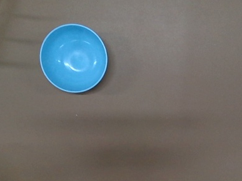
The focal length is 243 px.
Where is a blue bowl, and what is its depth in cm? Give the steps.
Position in the image: (72, 58)
Opposite edges: (73, 24), (73, 92)
Size in the image = 92 - 24 = 68 px
Real size ~ 13.7 cm
Depth = focal length * real size / size in the image = 243 * 13.7 / 68 = 49.0 cm
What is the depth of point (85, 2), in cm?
51.1
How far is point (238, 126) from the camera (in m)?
0.562
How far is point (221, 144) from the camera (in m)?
0.570
